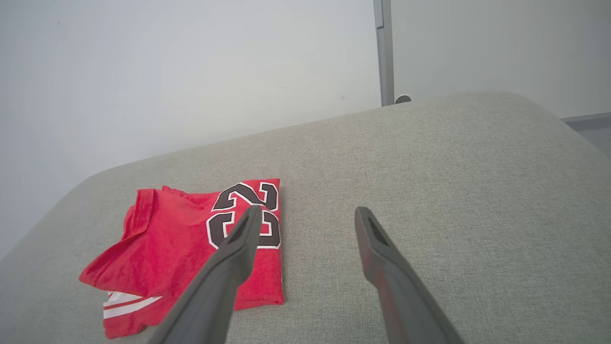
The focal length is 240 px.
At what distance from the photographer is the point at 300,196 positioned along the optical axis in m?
0.315

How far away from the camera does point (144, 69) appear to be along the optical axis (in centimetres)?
64.1

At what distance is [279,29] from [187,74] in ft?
0.941

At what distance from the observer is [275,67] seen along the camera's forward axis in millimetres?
619

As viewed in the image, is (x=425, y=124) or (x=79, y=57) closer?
(x=425, y=124)

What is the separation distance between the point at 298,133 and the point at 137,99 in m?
0.572

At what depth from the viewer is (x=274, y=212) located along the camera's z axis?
279 mm

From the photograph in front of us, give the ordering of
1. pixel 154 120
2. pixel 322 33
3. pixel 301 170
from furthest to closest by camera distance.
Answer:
1. pixel 154 120
2. pixel 322 33
3. pixel 301 170

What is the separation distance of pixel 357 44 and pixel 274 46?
20.5cm

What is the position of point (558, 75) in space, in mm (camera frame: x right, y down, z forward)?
(723, -272, 630)

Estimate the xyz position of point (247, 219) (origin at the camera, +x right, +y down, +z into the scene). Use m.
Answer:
(-0.023, 0.020, 0.094)

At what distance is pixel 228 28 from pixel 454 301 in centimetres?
66.5

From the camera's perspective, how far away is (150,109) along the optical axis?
2.370 feet

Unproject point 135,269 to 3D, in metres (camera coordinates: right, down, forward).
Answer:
(-0.188, 0.110, 0.254)

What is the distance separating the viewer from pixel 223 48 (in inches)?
23.46

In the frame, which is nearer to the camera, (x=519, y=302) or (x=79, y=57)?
(x=519, y=302)

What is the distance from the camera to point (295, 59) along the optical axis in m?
0.603

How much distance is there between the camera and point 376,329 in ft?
0.628

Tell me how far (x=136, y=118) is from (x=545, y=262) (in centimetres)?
96.0

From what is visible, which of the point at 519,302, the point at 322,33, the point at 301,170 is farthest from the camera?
the point at 322,33

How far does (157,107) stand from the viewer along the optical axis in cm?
71.7

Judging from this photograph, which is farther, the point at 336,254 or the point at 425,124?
the point at 425,124

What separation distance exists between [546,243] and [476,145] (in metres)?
0.144
